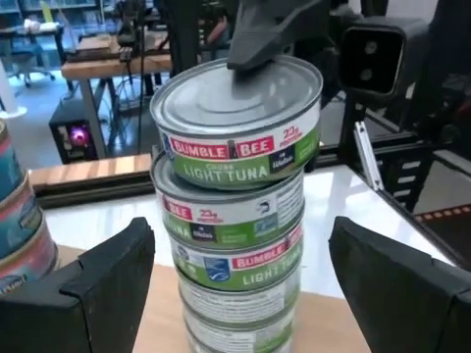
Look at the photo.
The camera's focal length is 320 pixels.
Input: distance left right from fingers to the green-and-red-labelled tin at (246, 269) (centimetres)?
Output: right 0.8
Input: Would moving the gripper 2cm in its pointing direction leave it still before the green-labelled tin at (214, 219)? Write 1 for yes and 0 for no.
Output: 1
Input: How far is the green-labelled tin at (214, 219) laterally from where the fingertips are (centimetres)?
Output: left 0.9
Input: The green-and-red-labelled tin at (246, 269) — depth (centimetres)? Leave out the unit.
Output: 16.7
Input: For alignment with the green-and-red-labelled tin at (246, 269), how much vertical motion in the tool frame does the gripper need (centimetres)?
Output: down 4.6
